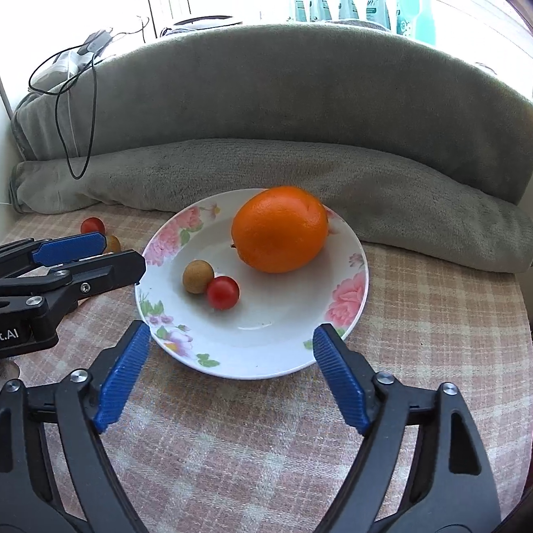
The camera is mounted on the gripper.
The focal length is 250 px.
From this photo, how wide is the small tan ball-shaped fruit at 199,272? About 2.1 cm
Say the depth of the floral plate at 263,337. About 16.6 cm
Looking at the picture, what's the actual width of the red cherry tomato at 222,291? About 2.4 cm
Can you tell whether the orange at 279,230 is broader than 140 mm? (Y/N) N
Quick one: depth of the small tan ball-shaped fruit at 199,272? About 19.1 cm
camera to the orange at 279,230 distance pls About 16.9 cm
